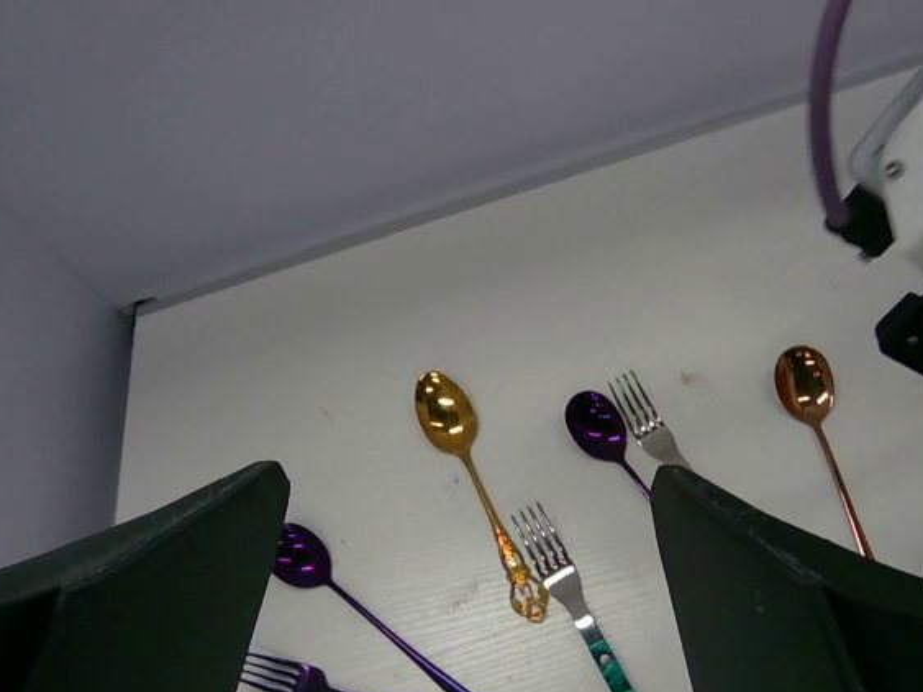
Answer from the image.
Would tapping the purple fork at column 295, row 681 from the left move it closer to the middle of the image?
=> Yes
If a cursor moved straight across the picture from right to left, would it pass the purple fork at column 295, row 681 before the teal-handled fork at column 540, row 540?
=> No
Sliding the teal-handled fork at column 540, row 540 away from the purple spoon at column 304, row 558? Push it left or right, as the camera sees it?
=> Right
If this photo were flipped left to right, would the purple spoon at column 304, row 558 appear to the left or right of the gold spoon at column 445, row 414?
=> Right
